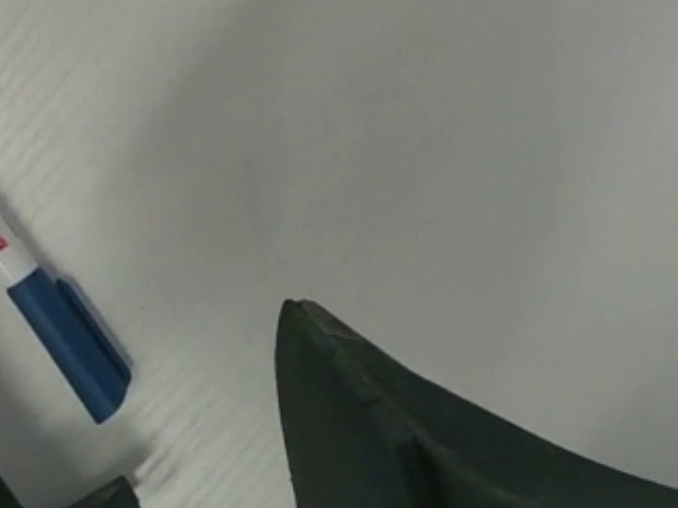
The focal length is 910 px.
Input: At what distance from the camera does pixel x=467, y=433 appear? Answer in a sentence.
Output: From the viewpoint of this photo, pixel x=467, y=433 is 9.2 centimeters away.
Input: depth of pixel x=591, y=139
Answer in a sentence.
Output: From where the picture was taken, pixel x=591, y=139 is about 25.0 centimeters away.
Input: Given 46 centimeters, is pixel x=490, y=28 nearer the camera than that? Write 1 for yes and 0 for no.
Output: 1
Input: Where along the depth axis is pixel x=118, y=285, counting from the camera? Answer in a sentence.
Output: In this image, the depth of pixel x=118, y=285 is roughly 23.2 centimeters.
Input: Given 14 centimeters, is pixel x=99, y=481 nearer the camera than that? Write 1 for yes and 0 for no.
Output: 0
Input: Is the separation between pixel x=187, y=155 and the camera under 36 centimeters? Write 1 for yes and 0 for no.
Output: 1
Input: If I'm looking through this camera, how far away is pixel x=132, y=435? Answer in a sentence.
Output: Seen from the camera, pixel x=132, y=435 lies at a depth of 24.1 centimeters.
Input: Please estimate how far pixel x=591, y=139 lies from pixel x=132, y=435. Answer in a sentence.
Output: In the real scene, pixel x=591, y=139 and pixel x=132, y=435 are separated by 14.2 centimeters, point to point.
